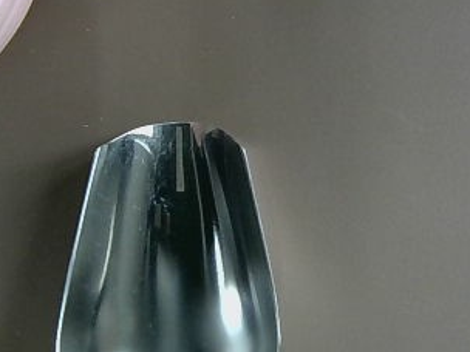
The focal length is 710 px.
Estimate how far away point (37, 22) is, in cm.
35.0
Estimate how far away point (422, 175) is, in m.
0.34
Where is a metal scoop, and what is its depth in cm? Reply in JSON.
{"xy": [167, 338], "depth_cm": 32.0}
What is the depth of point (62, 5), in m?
0.35
